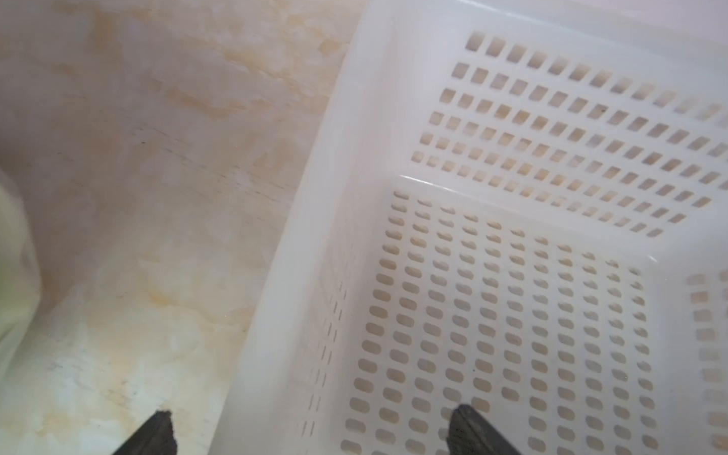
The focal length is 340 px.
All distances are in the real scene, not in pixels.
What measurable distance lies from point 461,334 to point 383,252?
0.064m

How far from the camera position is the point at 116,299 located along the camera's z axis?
0.173 meters

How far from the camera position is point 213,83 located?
9.51 inches

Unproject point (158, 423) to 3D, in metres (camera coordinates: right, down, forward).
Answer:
(-0.052, 0.047, 0.078)

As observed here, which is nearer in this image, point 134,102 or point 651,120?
point 651,120

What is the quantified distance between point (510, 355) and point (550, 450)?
4.7cm

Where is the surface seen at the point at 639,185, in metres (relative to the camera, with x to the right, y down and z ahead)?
(0.152, -0.022, 0.218)

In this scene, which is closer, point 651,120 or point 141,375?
point 141,375

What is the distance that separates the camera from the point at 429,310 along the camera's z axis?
0.704 feet

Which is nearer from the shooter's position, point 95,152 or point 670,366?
point 95,152

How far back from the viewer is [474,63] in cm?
17.9

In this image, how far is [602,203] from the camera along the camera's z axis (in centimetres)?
22.8

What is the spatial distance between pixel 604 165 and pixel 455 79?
9.7 cm

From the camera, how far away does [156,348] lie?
17.0 cm

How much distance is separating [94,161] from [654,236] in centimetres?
35.7

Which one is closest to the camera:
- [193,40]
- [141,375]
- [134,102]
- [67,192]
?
[141,375]

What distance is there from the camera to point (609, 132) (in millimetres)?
198

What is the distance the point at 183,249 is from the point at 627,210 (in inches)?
10.54

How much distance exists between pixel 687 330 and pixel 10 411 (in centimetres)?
38.0

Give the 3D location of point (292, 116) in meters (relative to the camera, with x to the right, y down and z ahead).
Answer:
(-0.054, -0.076, 0.246)

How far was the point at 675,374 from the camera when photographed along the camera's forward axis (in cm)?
23.3

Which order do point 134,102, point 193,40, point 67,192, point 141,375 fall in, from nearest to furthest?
point 141,375 < point 67,192 < point 134,102 < point 193,40

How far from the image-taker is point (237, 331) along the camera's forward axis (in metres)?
0.184
